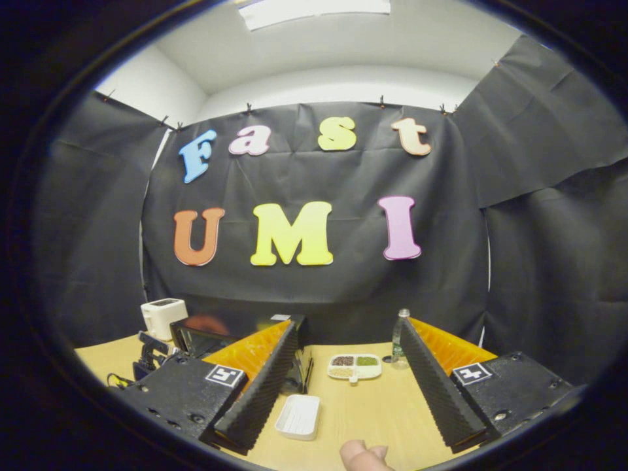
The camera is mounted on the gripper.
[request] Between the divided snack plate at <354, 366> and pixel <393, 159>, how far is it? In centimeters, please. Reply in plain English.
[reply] As the crow flies, pixel <393, 159> to the divided snack plate at <354, 366> is 99 centimeters.
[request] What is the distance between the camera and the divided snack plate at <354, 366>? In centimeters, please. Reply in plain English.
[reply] Measured from the camera, the divided snack plate at <354, 366> is 51 centimeters away.
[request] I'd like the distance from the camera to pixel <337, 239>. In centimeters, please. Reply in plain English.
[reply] In camera coordinates, pixel <337, 239> has a depth of 88 centimeters.
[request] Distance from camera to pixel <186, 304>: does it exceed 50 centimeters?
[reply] Yes.
